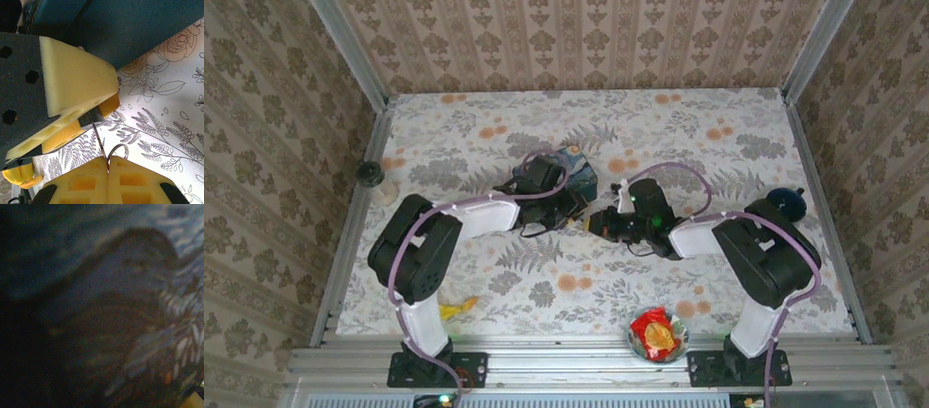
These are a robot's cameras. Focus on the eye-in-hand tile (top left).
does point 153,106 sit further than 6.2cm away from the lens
yes

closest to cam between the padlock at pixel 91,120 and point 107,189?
point 107,189

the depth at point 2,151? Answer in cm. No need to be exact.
6cm

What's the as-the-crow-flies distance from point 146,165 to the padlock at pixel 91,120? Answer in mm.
64mm

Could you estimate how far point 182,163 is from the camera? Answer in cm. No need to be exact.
10cm

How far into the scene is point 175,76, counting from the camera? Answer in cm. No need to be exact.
11cm

